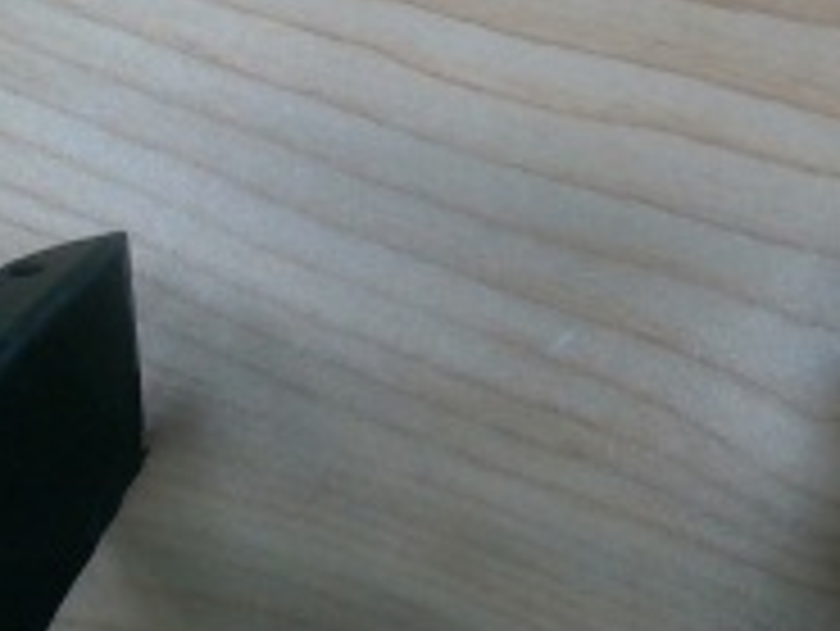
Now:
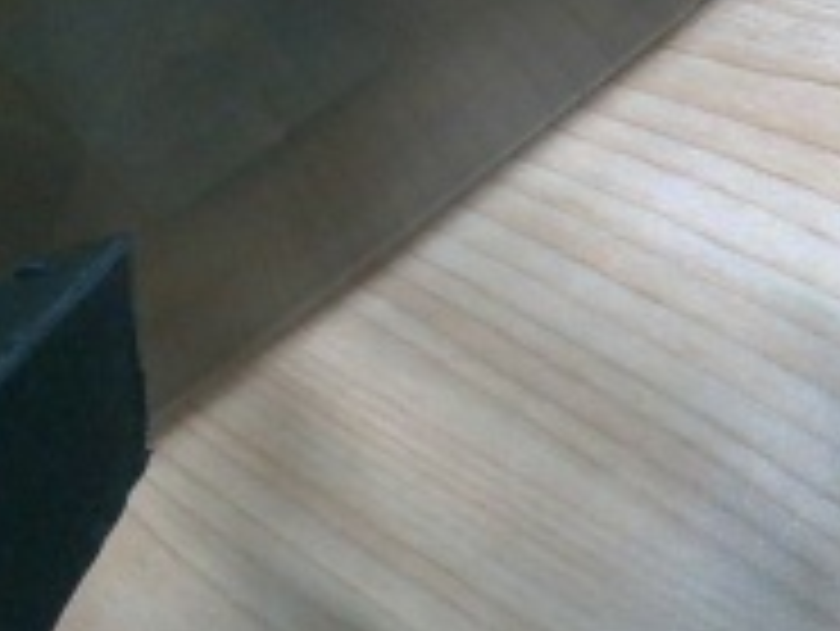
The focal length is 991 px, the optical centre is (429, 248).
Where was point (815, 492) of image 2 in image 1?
out of view
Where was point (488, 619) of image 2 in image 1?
out of view
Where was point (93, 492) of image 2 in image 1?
on the gripper
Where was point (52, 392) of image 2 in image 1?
on the gripper
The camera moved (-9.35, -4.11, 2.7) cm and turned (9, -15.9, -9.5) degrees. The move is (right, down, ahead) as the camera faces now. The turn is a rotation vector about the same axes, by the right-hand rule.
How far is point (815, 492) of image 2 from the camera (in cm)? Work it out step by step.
Same point in image 1: out of view, so can't triangulate
Depth ≈ 11.8 cm
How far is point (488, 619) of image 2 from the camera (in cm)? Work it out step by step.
Same point in image 1: out of view, so can't triangulate
Depth ≈ 11.5 cm
